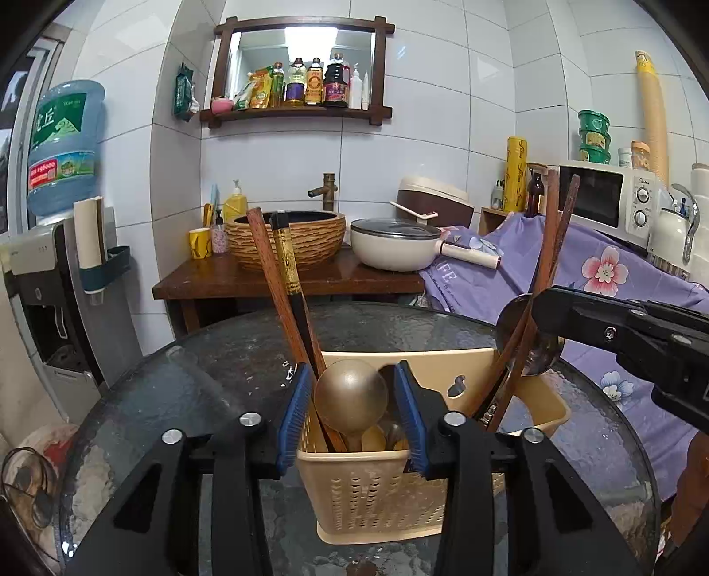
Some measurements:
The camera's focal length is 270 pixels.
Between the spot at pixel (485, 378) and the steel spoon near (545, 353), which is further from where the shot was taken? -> the spot at pixel (485, 378)
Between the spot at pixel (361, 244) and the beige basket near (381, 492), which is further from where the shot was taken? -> the spot at pixel (361, 244)
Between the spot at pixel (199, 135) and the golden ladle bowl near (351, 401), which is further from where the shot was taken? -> the spot at pixel (199, 135)
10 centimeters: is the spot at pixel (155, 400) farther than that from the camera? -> yep
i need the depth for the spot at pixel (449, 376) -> 16.4 centimeters
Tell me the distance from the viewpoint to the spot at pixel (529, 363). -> 13.3 centimeters
